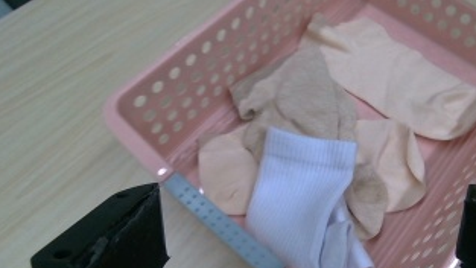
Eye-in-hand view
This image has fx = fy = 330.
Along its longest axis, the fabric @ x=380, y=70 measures 17 cm.
